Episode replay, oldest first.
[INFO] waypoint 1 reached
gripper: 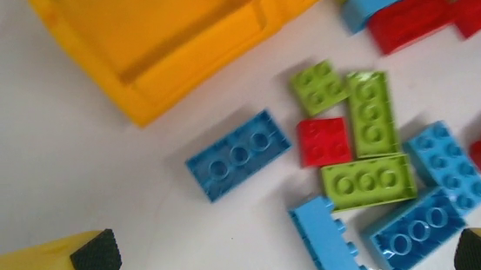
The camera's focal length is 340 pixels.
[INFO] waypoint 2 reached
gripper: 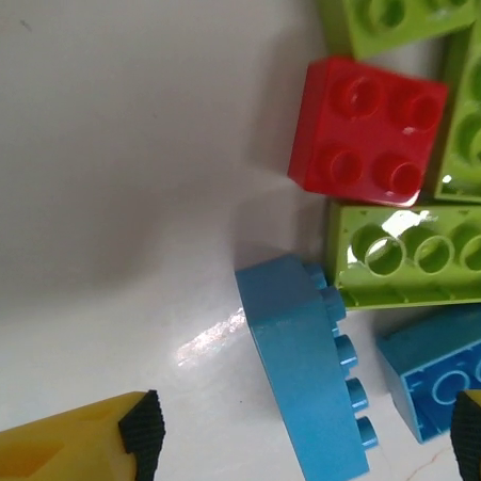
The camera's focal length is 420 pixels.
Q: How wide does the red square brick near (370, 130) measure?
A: 3.5 centimetres
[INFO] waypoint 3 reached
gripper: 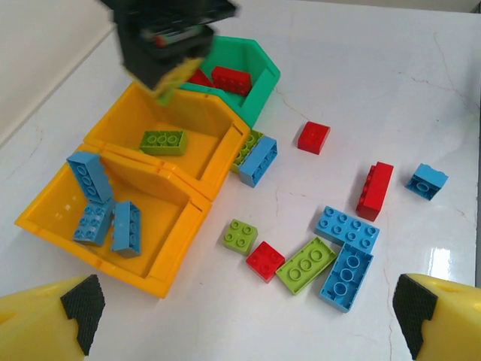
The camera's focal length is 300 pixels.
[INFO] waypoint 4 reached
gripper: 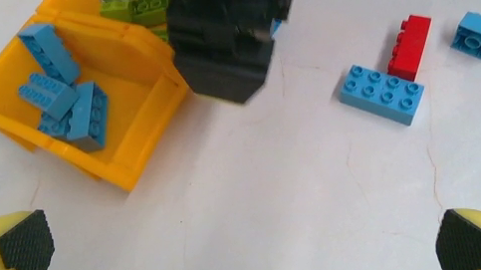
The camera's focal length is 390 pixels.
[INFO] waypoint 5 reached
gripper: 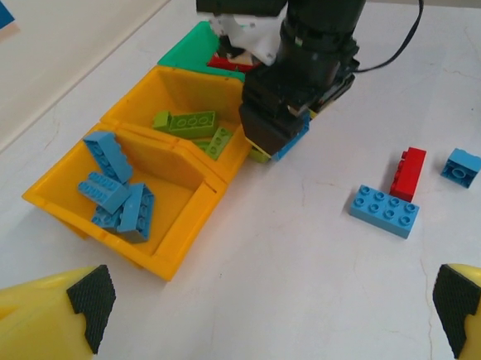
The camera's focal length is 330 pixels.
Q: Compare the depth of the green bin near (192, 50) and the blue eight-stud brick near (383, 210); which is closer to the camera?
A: the blue eight-stud brick
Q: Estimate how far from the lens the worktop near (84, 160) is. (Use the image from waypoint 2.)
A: 10.6 centimetres
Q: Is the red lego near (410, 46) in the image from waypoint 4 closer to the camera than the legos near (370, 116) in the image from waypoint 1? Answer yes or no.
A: no
